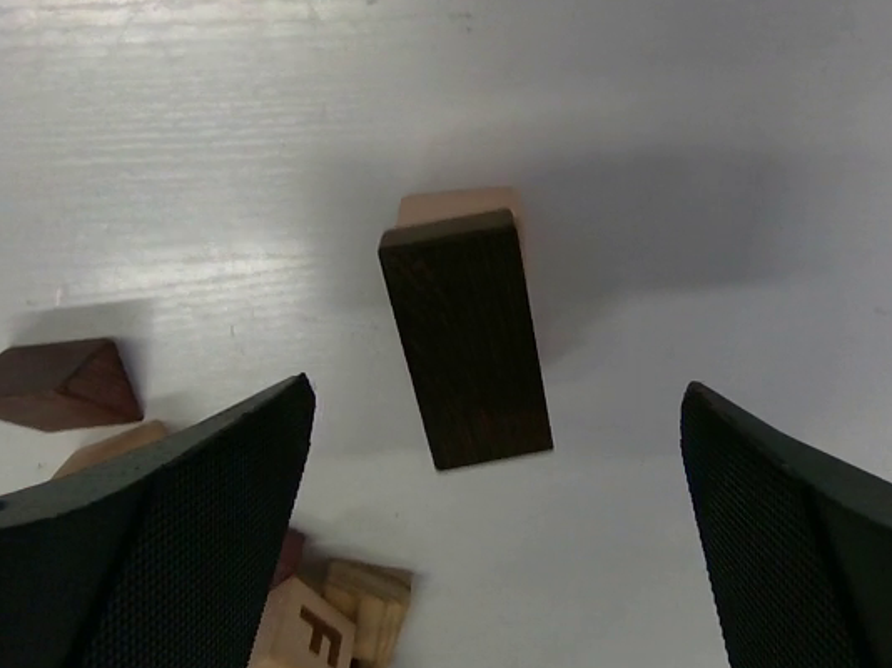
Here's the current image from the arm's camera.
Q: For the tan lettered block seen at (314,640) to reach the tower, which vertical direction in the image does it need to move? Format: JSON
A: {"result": "up"}
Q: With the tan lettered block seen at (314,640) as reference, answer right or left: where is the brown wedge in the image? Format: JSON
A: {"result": "left"}
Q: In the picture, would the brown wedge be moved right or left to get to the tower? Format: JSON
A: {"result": "right"}
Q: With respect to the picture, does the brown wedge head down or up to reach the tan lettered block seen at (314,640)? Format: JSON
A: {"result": "down"}
